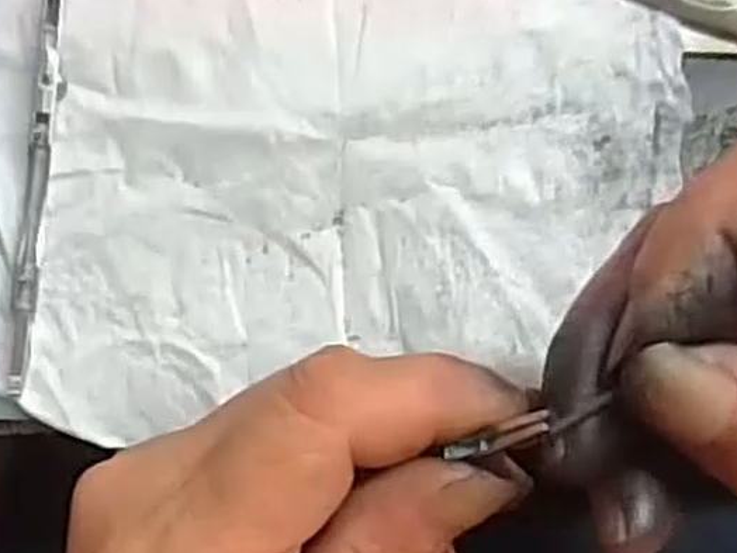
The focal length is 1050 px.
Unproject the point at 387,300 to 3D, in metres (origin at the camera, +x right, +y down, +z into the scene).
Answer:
(0.005, 0.006, 0.265)

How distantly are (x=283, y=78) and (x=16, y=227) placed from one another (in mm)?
74

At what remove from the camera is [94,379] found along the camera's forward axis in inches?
10.15

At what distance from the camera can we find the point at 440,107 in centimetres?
26.3

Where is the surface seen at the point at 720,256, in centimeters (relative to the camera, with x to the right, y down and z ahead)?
(5.2, -0.3, 15.8)

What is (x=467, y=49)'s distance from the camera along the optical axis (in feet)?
0.868

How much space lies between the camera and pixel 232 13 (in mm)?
259

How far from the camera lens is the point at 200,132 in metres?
0.255

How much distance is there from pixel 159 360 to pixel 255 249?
36 mm

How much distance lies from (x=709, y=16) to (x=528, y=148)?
2.34 inches

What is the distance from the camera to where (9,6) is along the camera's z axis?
25.2cm

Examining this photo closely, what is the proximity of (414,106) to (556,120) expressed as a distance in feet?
0.119

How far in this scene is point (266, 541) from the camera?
0.542 ft

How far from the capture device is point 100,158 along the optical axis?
256 mm

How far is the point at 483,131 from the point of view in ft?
0.870

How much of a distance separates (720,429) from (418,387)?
47 millimetres

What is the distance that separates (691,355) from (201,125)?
0.454 ft

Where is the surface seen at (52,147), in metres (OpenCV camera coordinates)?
(-0.076, -0.031, 0.254)
